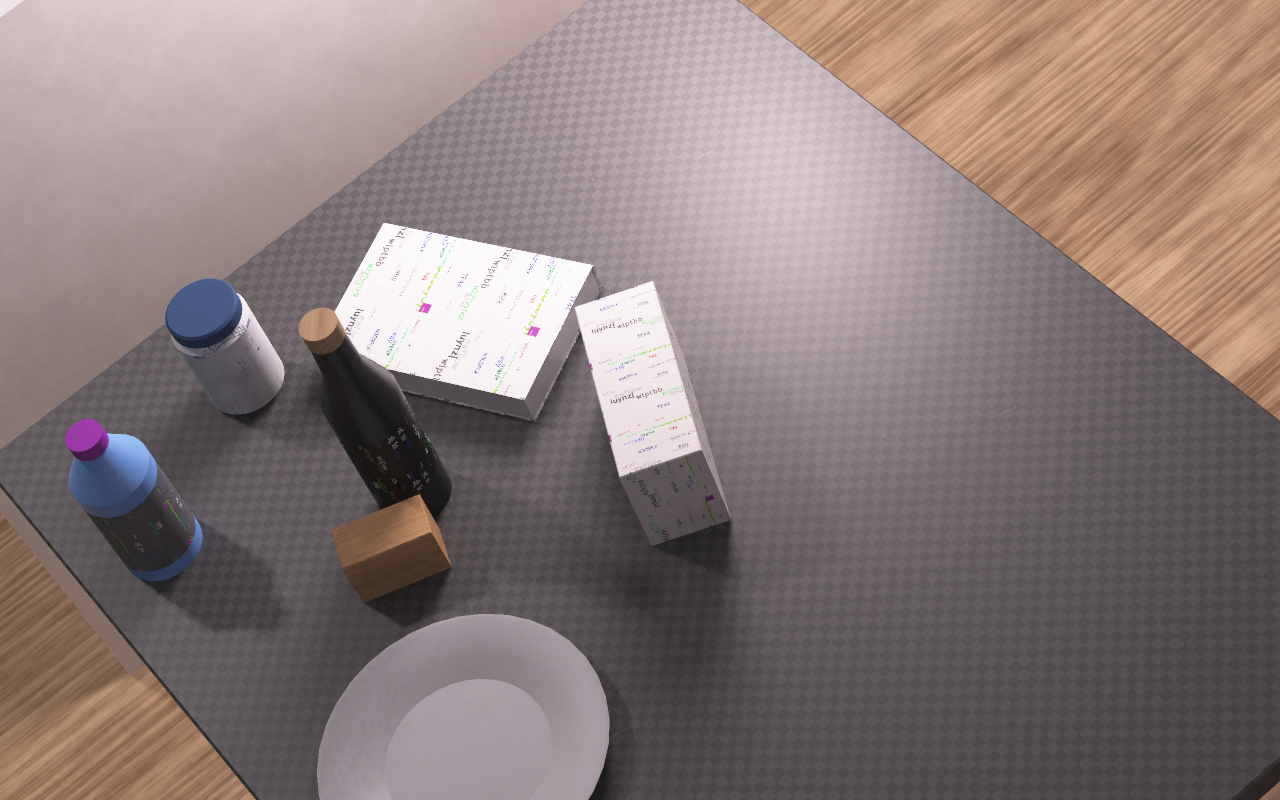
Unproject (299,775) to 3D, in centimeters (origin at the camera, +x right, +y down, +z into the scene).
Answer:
(-25.5, 28.1, 220.3)

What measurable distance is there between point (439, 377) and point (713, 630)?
329 millimetres

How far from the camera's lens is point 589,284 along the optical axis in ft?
7.80

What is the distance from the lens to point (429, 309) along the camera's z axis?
2.39 meters

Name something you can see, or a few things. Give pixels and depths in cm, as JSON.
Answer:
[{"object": "block", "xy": [391, 548], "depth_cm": 223.6}, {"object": "jar", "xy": [224, 346], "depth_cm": 234.1}]

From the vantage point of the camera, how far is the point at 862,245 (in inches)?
92.67

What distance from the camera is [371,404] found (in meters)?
2.19

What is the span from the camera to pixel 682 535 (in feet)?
7.34

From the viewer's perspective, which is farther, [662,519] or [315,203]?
[315,203]

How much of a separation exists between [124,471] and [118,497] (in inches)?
0.81

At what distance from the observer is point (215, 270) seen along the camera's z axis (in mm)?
2853

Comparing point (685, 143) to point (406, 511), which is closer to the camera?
point (406, 511)

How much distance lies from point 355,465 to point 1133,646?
60.6 cm

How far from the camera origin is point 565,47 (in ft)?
8.40

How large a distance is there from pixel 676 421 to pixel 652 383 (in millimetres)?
42

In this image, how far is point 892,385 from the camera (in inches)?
89.33

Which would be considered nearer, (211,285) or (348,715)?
(348,715)

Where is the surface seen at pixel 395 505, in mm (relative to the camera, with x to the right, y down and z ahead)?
(-188, 81, 2258)
